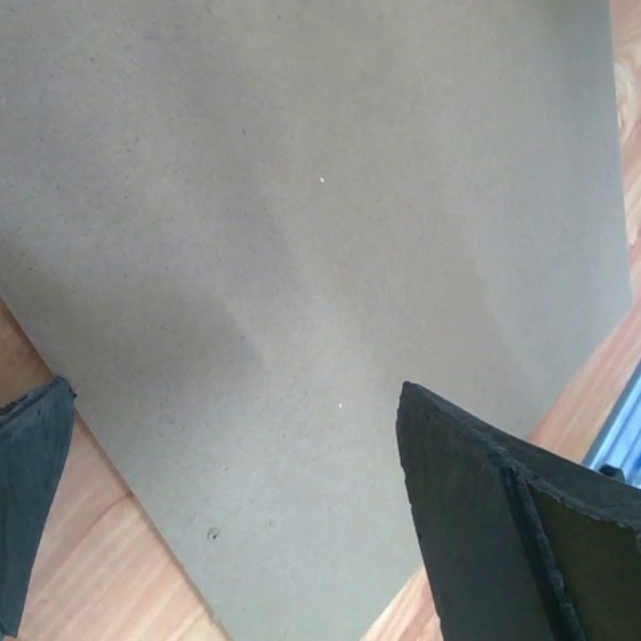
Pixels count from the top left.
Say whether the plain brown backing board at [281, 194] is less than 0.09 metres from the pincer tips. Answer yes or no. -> Yes
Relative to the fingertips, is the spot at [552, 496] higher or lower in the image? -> Lower
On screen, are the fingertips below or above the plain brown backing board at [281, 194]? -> Below
